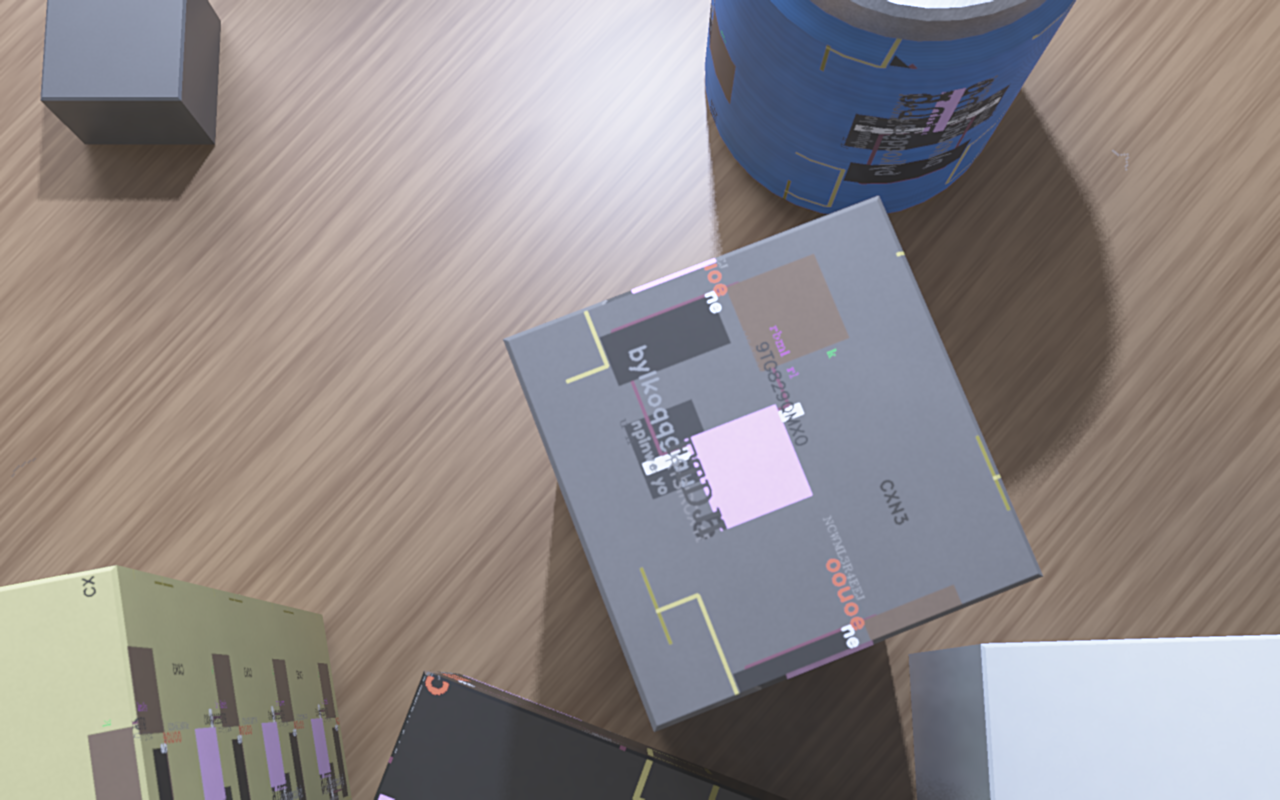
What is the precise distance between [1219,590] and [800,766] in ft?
0.414

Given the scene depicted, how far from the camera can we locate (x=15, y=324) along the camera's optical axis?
1.553 ft

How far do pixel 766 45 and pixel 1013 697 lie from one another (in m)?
0.158

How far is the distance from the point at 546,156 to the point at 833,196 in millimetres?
86

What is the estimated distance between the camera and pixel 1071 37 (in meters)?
0.488

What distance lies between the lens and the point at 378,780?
1.481 feet

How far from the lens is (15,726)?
0.895ft

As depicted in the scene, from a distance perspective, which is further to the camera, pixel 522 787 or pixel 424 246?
pixel 424 246

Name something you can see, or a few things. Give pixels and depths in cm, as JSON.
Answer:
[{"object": "box", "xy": [769, 462], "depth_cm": 27.7}]

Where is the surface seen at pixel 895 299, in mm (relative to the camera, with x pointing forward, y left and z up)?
(282, -43, 17)

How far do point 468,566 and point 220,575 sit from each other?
6.9 cm

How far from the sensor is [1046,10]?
0.360 m

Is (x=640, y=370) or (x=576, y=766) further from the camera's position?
(x=576, y=766)

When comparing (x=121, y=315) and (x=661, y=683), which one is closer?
(x=661, y=683)

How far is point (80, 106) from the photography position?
0.450 metres

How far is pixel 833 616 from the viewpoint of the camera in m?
0.273

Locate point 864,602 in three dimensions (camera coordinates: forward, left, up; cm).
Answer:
(27.3, -3.7, -3.3)

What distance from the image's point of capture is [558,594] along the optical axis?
1.509ft
